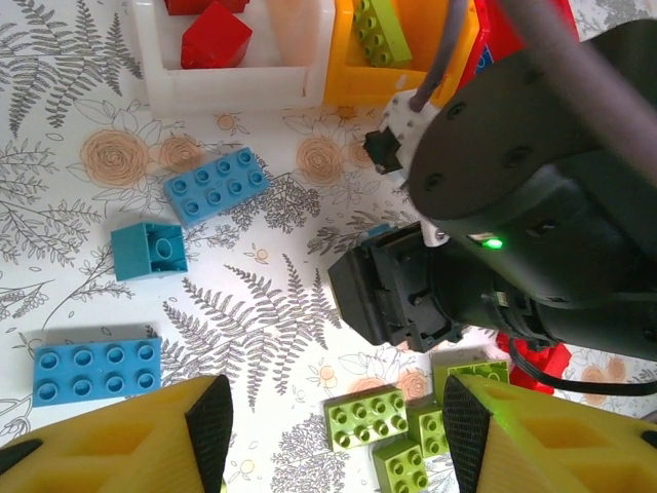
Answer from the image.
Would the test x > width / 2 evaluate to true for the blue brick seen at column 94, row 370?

no

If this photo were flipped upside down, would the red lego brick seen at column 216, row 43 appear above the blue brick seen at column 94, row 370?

no

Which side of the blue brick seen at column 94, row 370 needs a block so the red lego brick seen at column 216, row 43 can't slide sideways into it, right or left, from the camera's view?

right

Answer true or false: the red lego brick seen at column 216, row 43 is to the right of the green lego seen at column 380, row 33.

false

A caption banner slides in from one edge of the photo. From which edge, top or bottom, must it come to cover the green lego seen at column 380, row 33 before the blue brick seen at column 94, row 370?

top

